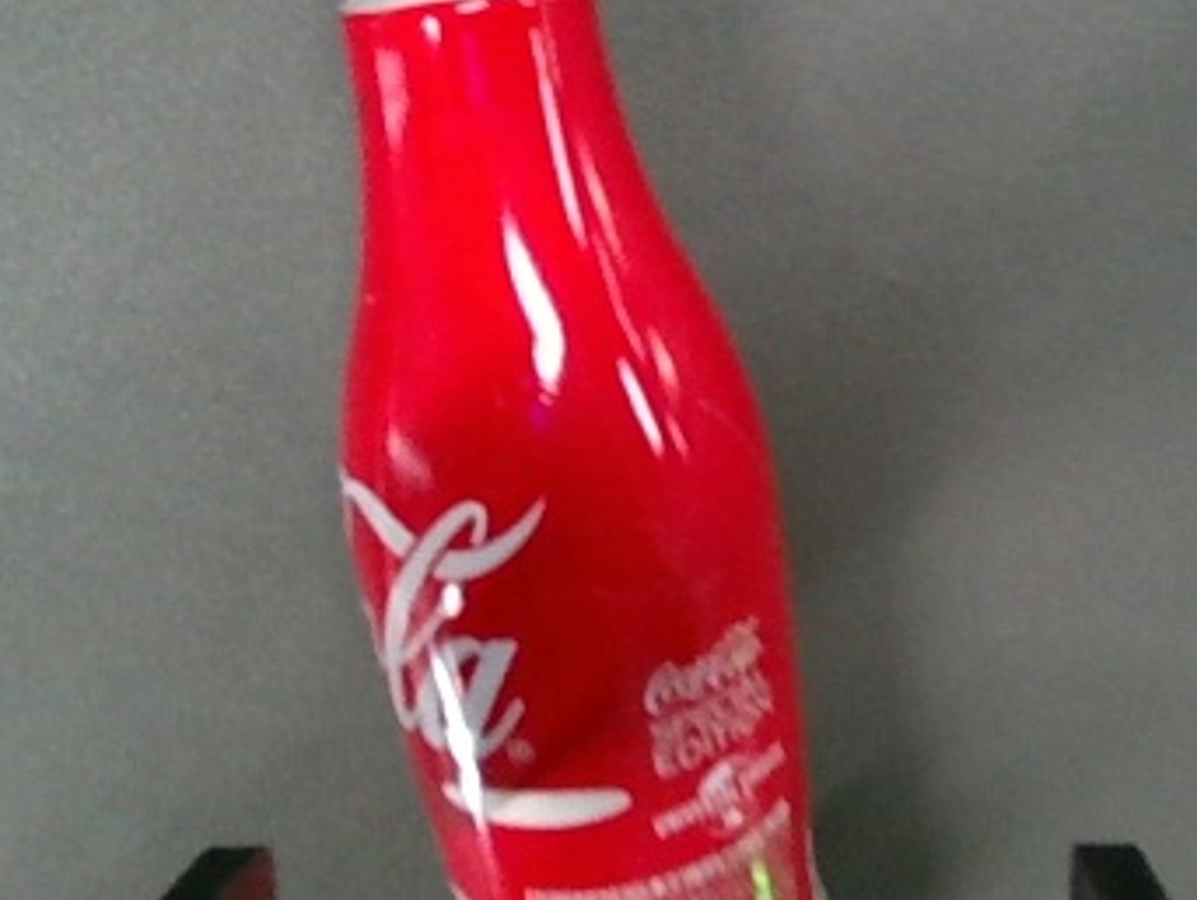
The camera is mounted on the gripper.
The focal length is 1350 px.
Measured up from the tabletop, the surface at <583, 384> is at six centimetres.
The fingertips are five centimetres off the tabletop.
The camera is eighteen centimetres above the tabletop.
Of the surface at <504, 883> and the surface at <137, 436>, the surface at <504, 883> is higher.
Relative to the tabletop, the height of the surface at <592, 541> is six centimetres.
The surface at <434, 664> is six centimetres above the tabletop.
